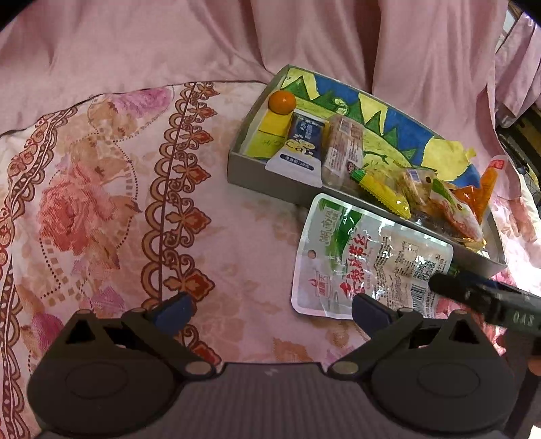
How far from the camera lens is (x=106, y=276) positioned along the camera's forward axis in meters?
0.14

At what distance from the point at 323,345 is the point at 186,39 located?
0.46 metres

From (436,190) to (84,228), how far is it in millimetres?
324

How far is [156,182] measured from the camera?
0.635ft

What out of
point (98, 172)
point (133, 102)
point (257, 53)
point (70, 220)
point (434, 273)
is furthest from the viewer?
point (257, 53)

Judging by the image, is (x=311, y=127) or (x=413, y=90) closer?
(x=311, y=127)

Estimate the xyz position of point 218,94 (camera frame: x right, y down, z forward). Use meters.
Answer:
(-0.070, -0.184, 0.285)

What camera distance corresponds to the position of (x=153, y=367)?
0.181 feet

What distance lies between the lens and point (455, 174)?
0.34 meters

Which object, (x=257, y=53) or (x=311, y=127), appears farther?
(x=257, y=53)

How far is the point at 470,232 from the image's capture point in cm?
19.6

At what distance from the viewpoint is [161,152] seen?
21.1cm

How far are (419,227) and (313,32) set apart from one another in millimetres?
384

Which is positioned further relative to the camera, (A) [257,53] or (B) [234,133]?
(A) [257,53]

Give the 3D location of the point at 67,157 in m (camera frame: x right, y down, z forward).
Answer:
(-0.197, -0.074, 0.172)

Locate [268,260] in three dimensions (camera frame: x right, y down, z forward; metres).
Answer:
(-0.002, 0.020, 0.188)

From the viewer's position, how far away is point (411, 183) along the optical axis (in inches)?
10.12

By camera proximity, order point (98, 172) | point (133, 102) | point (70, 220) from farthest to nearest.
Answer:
point (133, 102) > point (98, 172) > point (70, 220)

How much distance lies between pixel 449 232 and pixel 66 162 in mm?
385

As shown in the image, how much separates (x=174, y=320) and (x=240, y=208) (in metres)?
0.12

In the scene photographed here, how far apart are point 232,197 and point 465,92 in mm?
560

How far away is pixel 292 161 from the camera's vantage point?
19.7 centimetres

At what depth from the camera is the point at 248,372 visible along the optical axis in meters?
0.06
